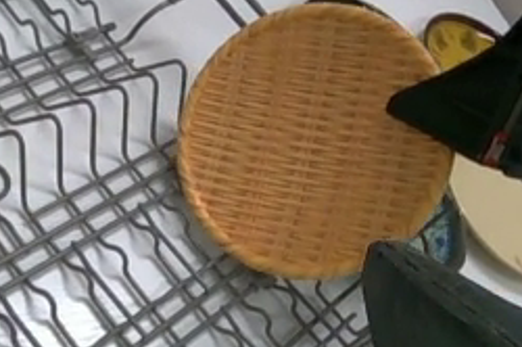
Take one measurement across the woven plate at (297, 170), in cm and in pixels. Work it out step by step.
Real size ≈ 17.0 cm
Edge pixels: (314, 5), (314, 276)
Apparent size = 276 - 5 = 271 px
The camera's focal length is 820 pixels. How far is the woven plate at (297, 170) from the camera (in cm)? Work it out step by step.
Depth = focal length · real size / apparent size = 820 · 17.0 / 271 = 51.4 cm
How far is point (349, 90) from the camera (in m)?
0.516
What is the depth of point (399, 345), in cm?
12.7
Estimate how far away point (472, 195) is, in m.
0.689
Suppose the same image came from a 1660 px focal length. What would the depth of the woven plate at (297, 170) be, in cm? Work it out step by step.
Depth = focal length · real size / apparent size = 1660 · 17.0 / 271 = 104.1 cm
